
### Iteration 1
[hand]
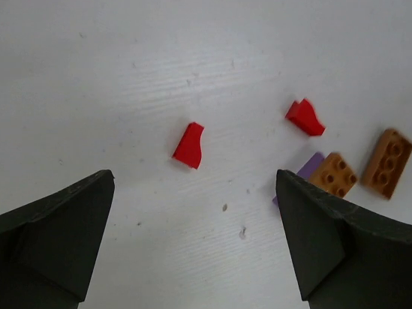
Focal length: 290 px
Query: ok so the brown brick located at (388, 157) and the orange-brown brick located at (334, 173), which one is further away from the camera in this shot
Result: The brown brick is the more distant one.
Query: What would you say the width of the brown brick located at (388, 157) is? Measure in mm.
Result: Around 36 mm across.
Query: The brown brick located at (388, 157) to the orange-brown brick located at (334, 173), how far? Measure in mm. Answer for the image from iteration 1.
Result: It comes to 81 mm.

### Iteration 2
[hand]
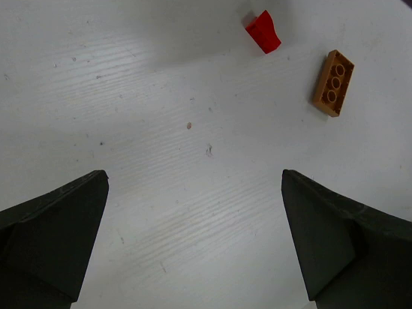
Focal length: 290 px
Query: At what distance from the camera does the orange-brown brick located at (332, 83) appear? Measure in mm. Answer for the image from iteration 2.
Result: It's 300 mm away.
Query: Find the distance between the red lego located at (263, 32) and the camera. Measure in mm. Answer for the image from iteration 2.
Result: I'd say 262 mm.
